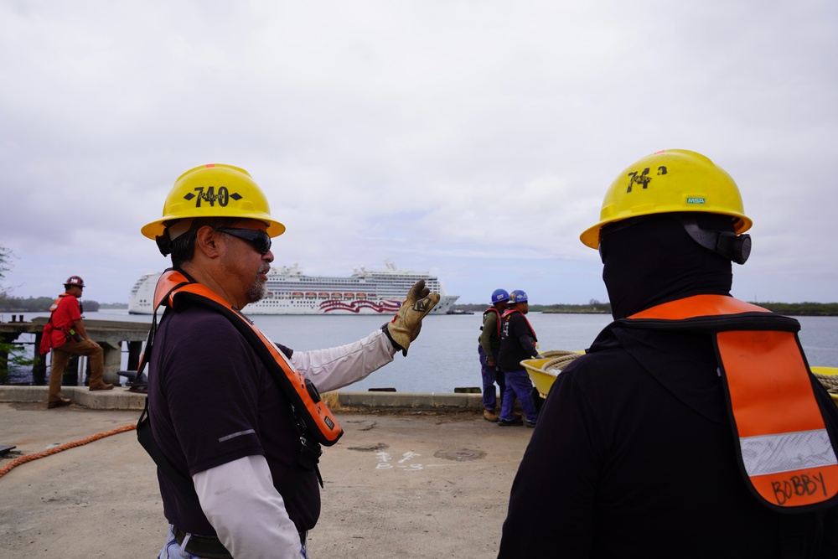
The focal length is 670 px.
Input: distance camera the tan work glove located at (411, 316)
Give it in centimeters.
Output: The tan work glove located at (411, 316) has a depth from the camera of 181.4cm.
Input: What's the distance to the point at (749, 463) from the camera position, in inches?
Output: The estimated depth of the point at (749, 463) from the camera is 43.7in.
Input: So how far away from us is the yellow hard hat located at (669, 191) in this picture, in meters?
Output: The z-distance from the camera to the yellow hard hat located at (669, 191) is 1.268m.
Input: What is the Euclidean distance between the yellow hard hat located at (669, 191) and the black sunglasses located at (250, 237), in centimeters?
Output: The distance from the yellow hard hat located at (669, 191) to the black sunglasses located at (250, 237) is 89.5cm.
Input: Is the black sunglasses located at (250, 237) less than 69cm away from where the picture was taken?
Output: No
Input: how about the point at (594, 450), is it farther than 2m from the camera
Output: No
